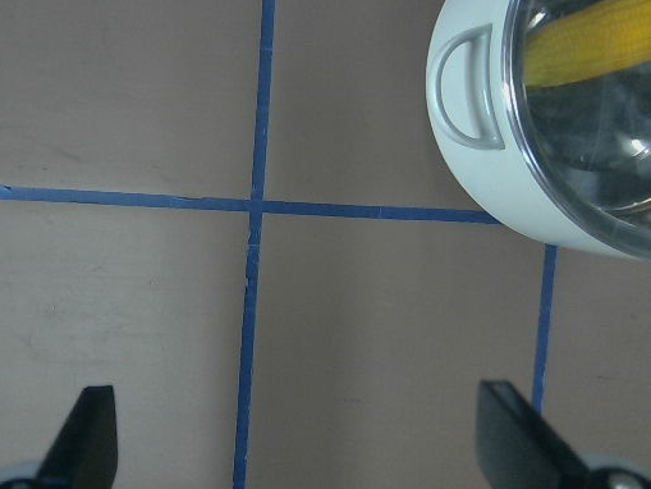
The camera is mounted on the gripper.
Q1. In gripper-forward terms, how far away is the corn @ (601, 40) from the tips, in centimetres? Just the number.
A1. 22.7

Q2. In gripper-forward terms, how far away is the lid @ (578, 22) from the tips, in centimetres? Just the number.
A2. 24.2

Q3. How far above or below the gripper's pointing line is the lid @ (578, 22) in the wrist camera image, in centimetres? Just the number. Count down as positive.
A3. -13.9

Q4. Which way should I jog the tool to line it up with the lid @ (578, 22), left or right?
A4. right

